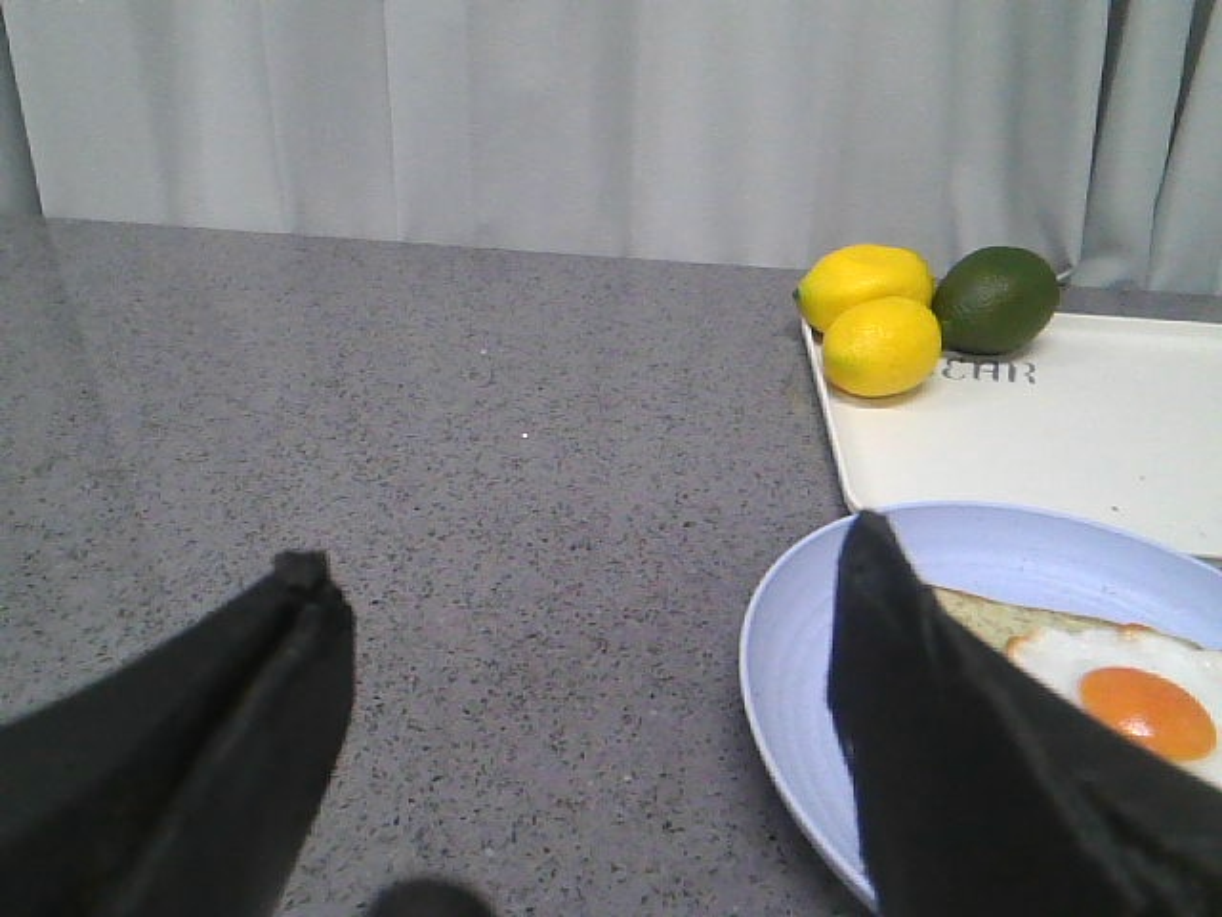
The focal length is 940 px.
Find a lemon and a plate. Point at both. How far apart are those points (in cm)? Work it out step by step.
Lemon: at (884, 344), depth ≈ 52.1 cm
Plate: at (1024, 554), depth ≈ 40.2 cm
Difference across the image ≈ 10.2 cm
Depth difference = 52.1 - 40.2 = 11.9 cm
Total distance = √(difference across the image² + depth difference²) = √(10.2² + 11.9²) = 15.7 cm
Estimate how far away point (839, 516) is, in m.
0.451
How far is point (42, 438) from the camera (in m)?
0.483
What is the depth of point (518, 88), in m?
0.672
